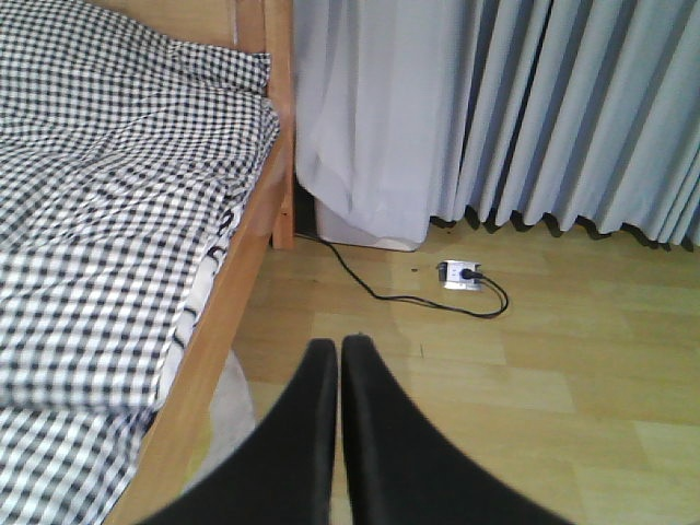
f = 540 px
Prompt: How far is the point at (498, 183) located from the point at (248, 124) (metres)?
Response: 0.91 meters

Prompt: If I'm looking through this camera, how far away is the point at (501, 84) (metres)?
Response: 1.59 meters

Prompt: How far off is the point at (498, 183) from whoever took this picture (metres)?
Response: 1.75 meters

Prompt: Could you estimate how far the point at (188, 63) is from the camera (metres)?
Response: 1.31 meters

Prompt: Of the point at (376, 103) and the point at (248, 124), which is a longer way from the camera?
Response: The point at (376, 103)

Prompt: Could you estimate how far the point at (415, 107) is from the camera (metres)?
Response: 1.47 meters

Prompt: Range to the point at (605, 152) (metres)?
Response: 1.66 meters

